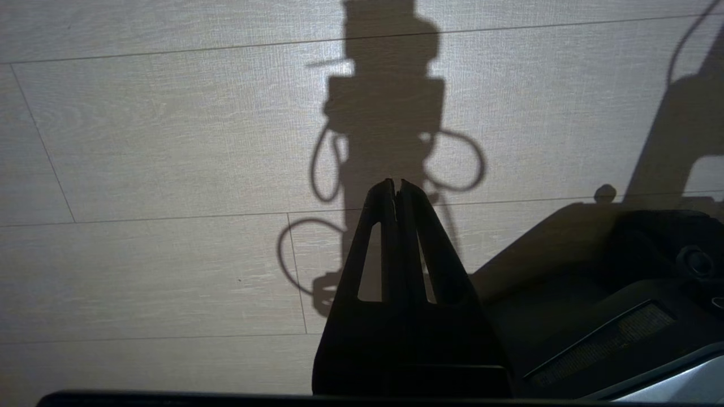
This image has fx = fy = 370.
### Compute the depth of pixel (408, 108) in camera coordinates. I need it in cm.
41.2

### Compute the depth of pixel (499, 95) in camera coordinates. I need it in cm.
40.5

### Compute the depth of pixel (584, 173) in camera coordinates. I need it in cm.
43.7

### Compute the depth of pixel (270, 216) in camera coordinates. I need it in cm.
46.6

### Compute the depth of pixel (154, 187) in camera coordinates. I need it in cm.
45.6

